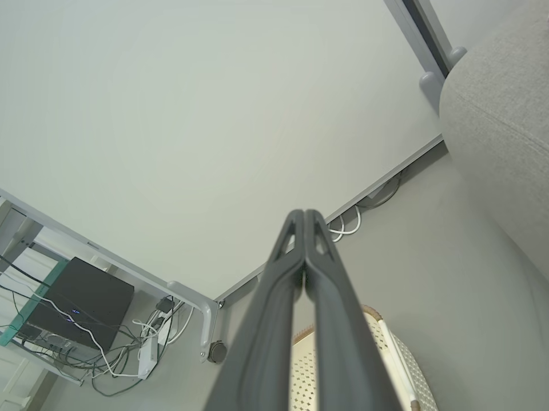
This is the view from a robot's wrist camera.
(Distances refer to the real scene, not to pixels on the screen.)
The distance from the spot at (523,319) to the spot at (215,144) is 69.0 centimetres.
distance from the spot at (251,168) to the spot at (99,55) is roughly 38.0 centimetres
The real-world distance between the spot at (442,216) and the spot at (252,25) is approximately 58.1 centimetres.
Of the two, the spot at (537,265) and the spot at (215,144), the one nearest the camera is the spot at (537,265).
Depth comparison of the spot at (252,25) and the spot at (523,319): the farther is the spot at (252,25).
